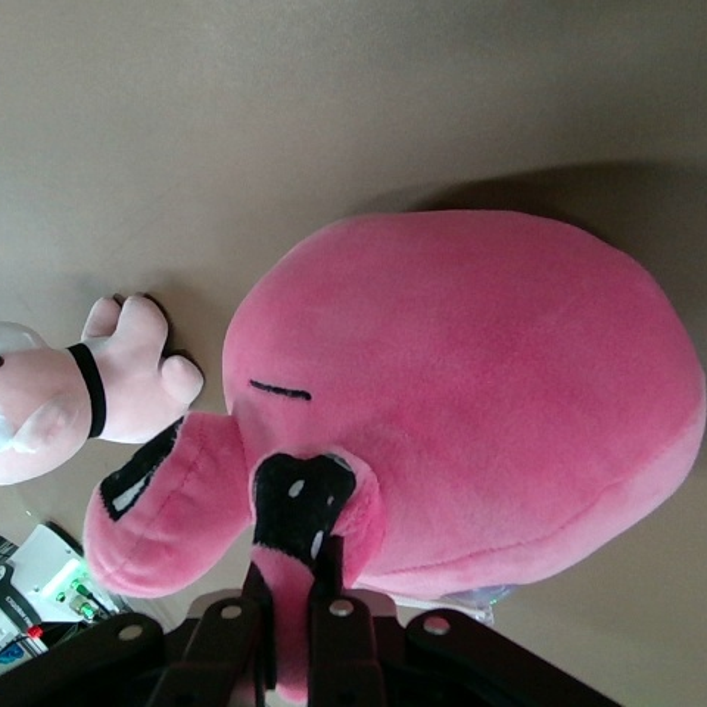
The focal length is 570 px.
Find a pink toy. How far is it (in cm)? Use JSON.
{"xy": [467, 389], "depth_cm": 17.6}
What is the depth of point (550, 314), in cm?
18.6
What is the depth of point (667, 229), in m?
0.216
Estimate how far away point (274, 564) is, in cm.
12.9
